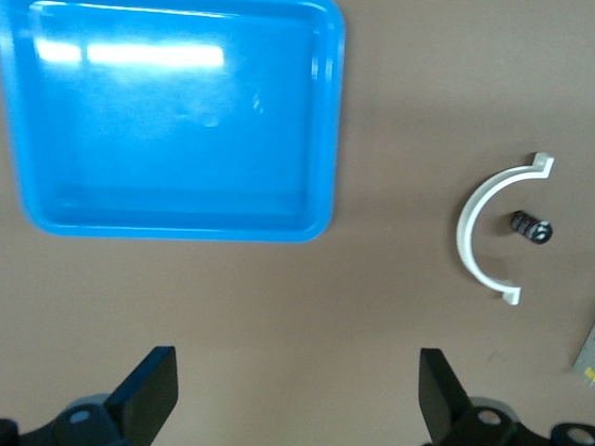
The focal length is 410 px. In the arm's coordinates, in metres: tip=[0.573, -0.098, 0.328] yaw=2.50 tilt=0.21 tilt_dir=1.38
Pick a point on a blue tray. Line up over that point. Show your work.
Blue tray: pixel (172, 104)
Spot straight below the gripper: (287, 189)
Error right in the picture ≈ -0.120 m
Error up in the picture ≈ 0.100 m
Picture right, in the arm's axes = (cos(yaw), sin(yaw)) = (cos(2.50), sin(2.50)) = (-0.801, 0.598)
Picture up, in the arm's axes = (-sin(yaw), cos(yaw)) = (-0.598, -0.801)
Move = error right * picture right + error up * picture up = -0.120 * (-0.801, 0.598) + 0.100 * (-0.598, -0.801) = (0.036, -0.152) m
Goal = tip + move = (0.573, -0.098) + (0.036, -0.152) = (0.609, -0.250) m
Distance to move = sqrt(0.036^2 + (-0.152)^2) = 0.156 m
Already lined up (within 0.02 m)? 0.156 >= 0.02, so no
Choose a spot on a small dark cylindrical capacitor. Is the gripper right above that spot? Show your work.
Small dark cylindrical capacitor: pixel (536, 229)
Spot straight below the gripper: (287, 189)
Error right in the picture ≈ 0.291 m
Error up in the picture ≈ -0.051 m
Picture right, in the arm's axes = (cos(yaw), sin(yaw)) = (cos(2.50), sin(2.50)) = (-0.801, 0.598)
Picture up, in the arm's axes = (-sin(yaw), cos(yaw)) = (-0.598, -0.801)
Move = error right * picture right + error up * picture up = 0.291 * (-0.801, 0.598) + (-0.051) * (-0.598, -0.801) = (-0.203, 0.215) m
Goal = tip + move = (0.573, -0.098) + (-0.203, 0.215) = (0.370, 0.117) m
Distance to move = sqrt((-0.203)^2 + 0.215^2) = 0.296 m
Lined up (within 0.02 m)? 0.296 >= 0.02, so no
